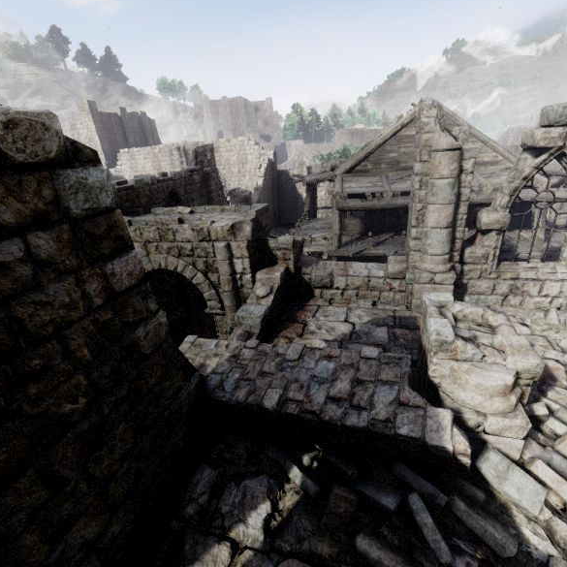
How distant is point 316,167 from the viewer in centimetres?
3294

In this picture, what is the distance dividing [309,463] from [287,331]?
4065mm

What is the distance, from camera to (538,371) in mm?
3969

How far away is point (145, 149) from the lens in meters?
34.2

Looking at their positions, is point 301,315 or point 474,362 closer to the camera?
point 474,362

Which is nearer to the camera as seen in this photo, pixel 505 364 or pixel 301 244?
pixel 505 364

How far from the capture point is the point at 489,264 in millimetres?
8442

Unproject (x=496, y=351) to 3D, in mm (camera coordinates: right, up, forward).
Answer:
(2917, -928, 4167)

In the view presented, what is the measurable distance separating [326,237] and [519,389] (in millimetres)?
13518

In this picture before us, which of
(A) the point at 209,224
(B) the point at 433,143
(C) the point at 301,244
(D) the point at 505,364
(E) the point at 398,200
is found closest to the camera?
(D) the point at 505,364

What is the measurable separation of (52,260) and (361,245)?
1365cm

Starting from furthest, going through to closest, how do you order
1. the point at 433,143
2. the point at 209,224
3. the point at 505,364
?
1. the point at 209,224
2. the point at 433,143
3. the point at 505,364

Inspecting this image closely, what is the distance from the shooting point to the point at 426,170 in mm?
7769

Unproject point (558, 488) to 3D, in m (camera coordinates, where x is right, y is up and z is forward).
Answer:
(3.37, -2.51, 3.69)

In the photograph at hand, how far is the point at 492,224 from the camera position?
8.01m

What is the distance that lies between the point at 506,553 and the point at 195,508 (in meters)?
3.85

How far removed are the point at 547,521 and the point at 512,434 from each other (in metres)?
0.95

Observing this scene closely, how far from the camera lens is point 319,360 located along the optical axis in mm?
5128

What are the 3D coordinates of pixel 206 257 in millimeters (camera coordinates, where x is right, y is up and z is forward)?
(-2334, 797, 9574)

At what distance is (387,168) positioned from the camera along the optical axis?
15.8 m

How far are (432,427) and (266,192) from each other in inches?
1143

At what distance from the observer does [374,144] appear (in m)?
15.4

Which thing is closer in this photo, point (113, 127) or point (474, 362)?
point (474, 362)
